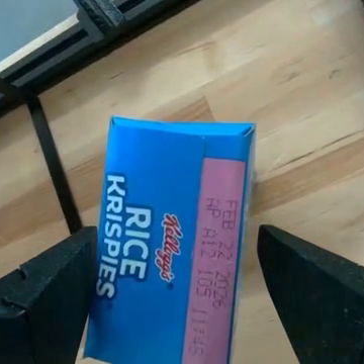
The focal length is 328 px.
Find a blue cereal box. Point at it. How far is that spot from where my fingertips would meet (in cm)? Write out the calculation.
Where the fingertips would meet: pixel (182, 237), depth ≈ 10.9 cm
Blue cereal box: pixel (170, 238), depth ≈ 8.4 cm
Ahead = object depth - fingertip depth = 8.4 - 10.9 = -2.5 cm
Right of the fingertips ≈ -0.5 cm
Down from the fingertips ≈ -0.4 cm
Distance = √(ahead² + right² + down²) = √((-2.5)² + (-0.5)² + (-0.4)²) = 2.6 cm
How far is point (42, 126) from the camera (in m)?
0.25
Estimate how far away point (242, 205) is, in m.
0.08
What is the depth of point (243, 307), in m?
0.20
